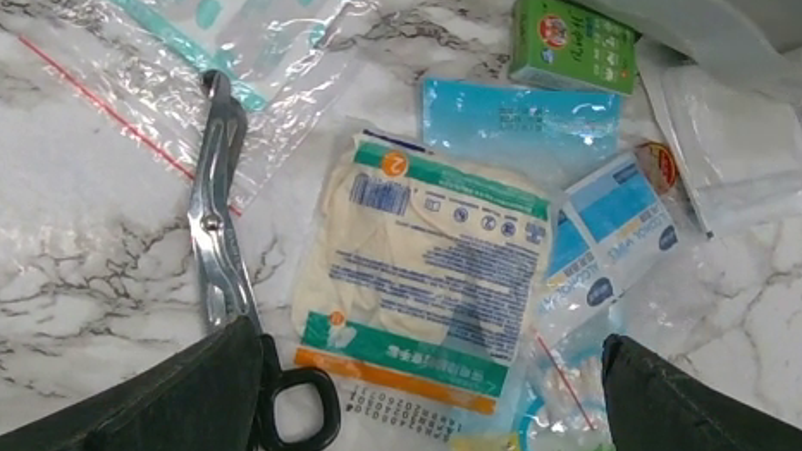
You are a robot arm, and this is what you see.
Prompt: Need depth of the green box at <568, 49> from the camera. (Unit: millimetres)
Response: 292 mm.

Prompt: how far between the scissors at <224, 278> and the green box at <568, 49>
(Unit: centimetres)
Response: 17.3 cm.

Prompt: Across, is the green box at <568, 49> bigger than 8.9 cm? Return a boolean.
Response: False

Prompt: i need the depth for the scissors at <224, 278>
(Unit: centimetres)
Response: 24.2 cm.

